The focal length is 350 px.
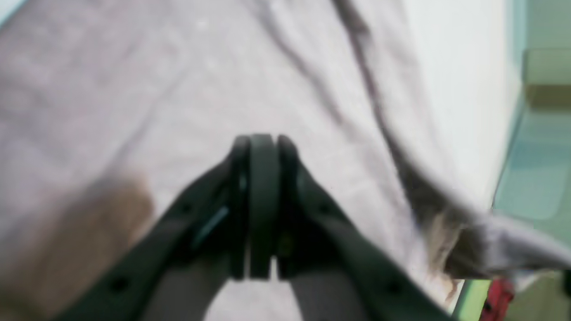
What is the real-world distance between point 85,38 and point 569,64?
883 millimetres

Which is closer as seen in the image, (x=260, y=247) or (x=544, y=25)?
(x=260, y=247)

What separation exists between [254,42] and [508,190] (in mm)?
843

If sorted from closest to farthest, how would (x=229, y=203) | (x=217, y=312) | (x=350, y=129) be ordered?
(x=229, y=203)
(x=217, y=312)
(x=350, y=129)

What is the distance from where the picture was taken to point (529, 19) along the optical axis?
69.3 centimetres

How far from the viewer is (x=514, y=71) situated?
68.9cm

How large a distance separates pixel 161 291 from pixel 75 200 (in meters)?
0.085

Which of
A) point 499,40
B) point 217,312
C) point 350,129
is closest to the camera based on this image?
point 217,312

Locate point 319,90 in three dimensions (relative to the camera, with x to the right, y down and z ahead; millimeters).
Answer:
(21, -45, 228)

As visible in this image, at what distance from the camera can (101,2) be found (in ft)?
0.407

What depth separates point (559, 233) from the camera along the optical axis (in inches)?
29.56

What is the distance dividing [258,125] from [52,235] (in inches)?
4.42

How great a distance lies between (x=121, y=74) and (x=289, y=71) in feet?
0.327

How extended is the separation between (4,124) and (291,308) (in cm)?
20.4

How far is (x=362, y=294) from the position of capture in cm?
6.4

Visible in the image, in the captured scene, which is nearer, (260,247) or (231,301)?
(260,247)

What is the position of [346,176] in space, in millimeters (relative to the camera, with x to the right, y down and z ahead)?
(47, 12, 270)

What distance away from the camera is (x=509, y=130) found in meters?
0.749

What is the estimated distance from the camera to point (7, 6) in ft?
0.340

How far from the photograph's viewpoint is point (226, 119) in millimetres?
175

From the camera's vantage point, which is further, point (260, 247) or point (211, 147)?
point (211, 147)

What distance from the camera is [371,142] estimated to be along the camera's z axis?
0.290 metres

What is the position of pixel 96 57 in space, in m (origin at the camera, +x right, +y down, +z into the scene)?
(-0.071, -0.039, 0.125)
